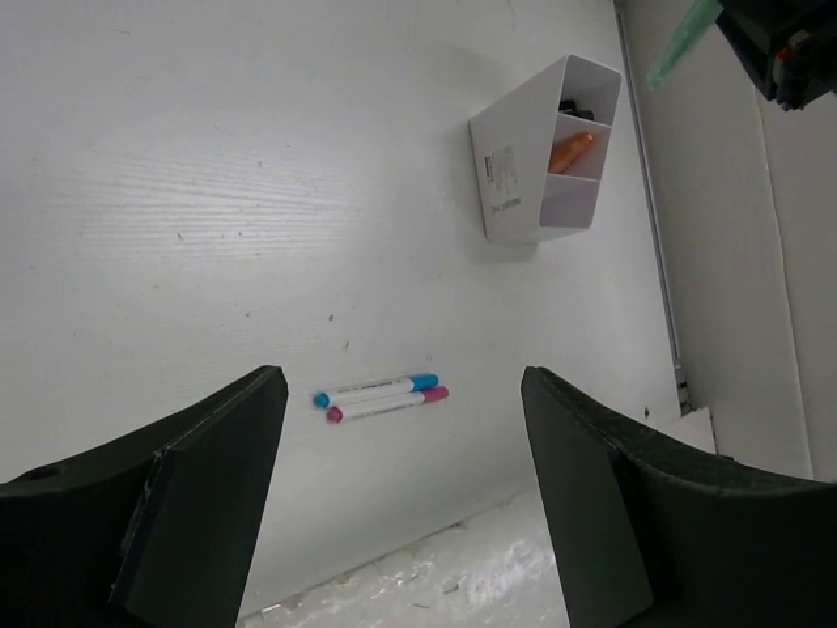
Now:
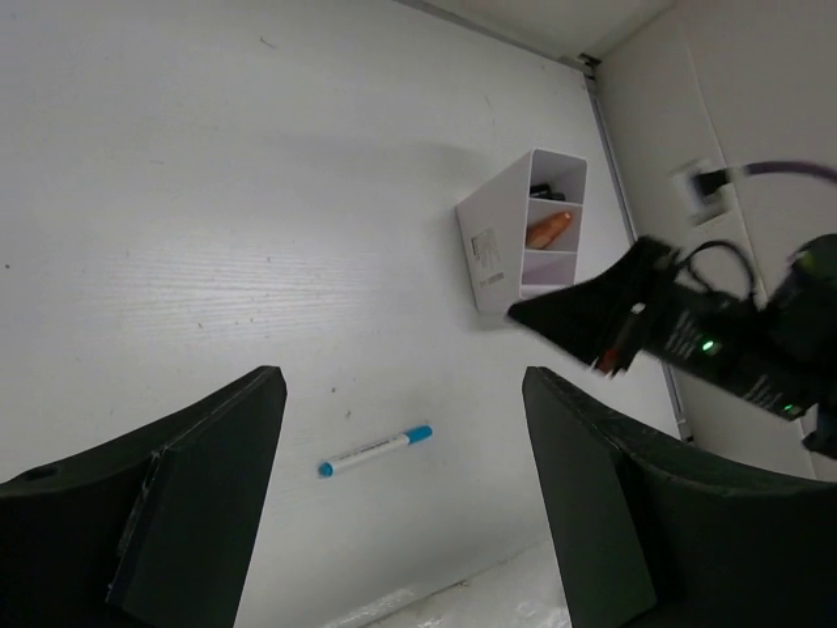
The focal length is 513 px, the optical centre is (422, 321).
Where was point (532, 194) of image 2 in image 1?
[560, 109]
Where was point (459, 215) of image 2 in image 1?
[472, 130]
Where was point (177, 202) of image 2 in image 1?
[150, 85]
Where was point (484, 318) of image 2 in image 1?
[494, 248]
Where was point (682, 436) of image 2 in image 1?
[677, 383]
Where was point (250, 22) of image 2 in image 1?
out of view
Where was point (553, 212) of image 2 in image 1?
[577, 132]
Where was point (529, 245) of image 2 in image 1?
[551, 168]
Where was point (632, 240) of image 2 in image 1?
[646, 174]
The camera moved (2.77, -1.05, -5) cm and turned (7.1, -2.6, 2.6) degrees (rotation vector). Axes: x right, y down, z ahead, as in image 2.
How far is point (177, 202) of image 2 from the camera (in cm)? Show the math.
Same point in image 1: (150, 85)
Lens distortion: small
With the camera's turn undone = (150, 85) rotated by (-7.1, 2.6, -2.6) degrees = (182, 173)
Shift in y = 173 − 202 = -29 px
Pixels from centre = 173 − 321 = -148 px
Depth = (focal length × move down − pixels from centre × move ahead) ÷ shift = (513 × (-1.05) − (-148) × (-5)) ÷ (-29) = (-538.65 − 740) ÷ (-29) = -1278.65 ÷ (-29) = 44.1 cm
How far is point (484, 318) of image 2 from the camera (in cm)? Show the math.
Same point in image 1: (494, 248)
Lens distortion: small
With the camera's turn undone = (494, 248) rotated by (-7.1, 2.6, -2.6) degrees = (515, 308)
Shift in x = 515 − 484 = 31 px
Pixels from centre = 515 − 422 = 93 px
Depth = (focal length × move right − pixels from centre × move ahead) ÷ shift = (513 × 2.77 − 93 × (-5)) ÷ 31 = (1421.01 − (-465)) ÷ 31 = 1886.01 ÷ 31 = 60.8 cm
